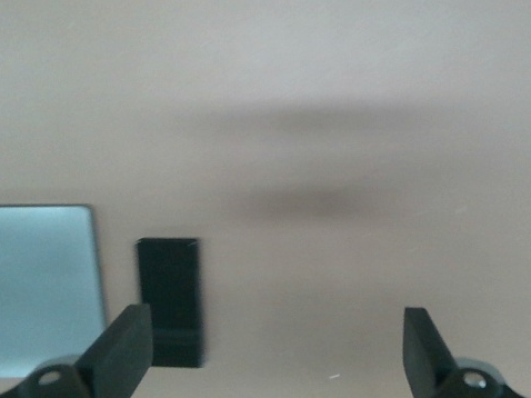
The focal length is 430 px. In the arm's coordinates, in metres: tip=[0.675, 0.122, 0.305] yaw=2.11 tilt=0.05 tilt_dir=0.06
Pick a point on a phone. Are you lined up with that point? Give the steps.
Phone: pixel (170, 299)
Going straight down, the gripper lands at: (304, 169)
Gap right in the picture ≈ -0.158 m
Gap up in the picture ≈ -0.155 m
Picture right, in the arm's axes = (cos(yaw), sin(yaw)) = (cos(2.11), sin(2.11)) = (-0.513, 0.858)
Picture up, in the arm's axes = (-sin(yaw), cos(yaw)) = (-0.858, -0.513)
Move = gap right × picture right + gap up × picture up = -0.158 × (-0.513, 0.858) + (-0.155) × (-0.858, -0.513) = (0.214, -0.056) m
Target = tip + move = (0.675, 0.122) + (0.214, -0.056) = (0.889, 0.066) m
Length of the move = √(0.214² + (-0.056)²) = 0.221 m
Lined up (within 0.02 m)? 0.221 ≥ 0.02, so no
